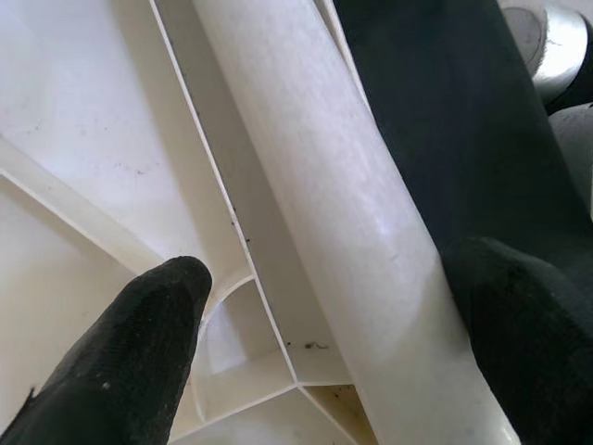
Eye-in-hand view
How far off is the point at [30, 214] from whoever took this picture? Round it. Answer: Approximately 13 cm.
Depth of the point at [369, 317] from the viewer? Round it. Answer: Approximately 8 cm.
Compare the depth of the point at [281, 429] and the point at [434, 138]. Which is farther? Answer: The point at [434, 138].
